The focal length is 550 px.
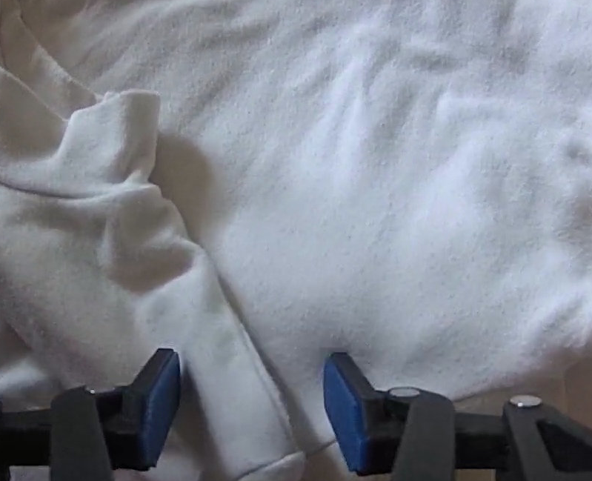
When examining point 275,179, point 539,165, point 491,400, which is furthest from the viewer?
point 275,179

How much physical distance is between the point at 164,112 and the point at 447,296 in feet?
0.414

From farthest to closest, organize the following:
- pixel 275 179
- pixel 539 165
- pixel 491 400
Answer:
pixel 275 179 > pixel 539 165 > pixel 491 400

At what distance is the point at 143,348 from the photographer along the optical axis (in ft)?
0.510

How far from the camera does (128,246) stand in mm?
182

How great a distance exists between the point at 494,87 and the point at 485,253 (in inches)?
2.93

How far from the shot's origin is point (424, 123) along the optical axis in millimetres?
198

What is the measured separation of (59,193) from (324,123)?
100 mm

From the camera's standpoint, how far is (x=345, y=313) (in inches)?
6.70

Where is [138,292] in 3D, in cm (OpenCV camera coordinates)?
(-5.1, 1.7, 17.6)

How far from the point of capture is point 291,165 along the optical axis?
0.201m

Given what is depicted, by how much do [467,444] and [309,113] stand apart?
146 mm

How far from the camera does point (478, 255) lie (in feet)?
0.539

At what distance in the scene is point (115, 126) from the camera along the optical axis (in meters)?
0.195

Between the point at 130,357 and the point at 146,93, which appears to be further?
the point at 146,93

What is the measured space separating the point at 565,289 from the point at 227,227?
116mm

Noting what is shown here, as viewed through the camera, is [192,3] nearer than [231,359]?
No

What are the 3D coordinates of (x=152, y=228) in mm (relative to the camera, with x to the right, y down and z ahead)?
(-49, -4, 186)

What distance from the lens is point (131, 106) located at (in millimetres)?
198

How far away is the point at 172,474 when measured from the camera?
142 mm

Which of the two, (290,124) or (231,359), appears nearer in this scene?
(231,359)

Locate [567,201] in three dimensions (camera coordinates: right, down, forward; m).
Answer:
(0.091, -0.013, 0.169)

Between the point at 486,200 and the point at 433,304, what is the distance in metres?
0.040
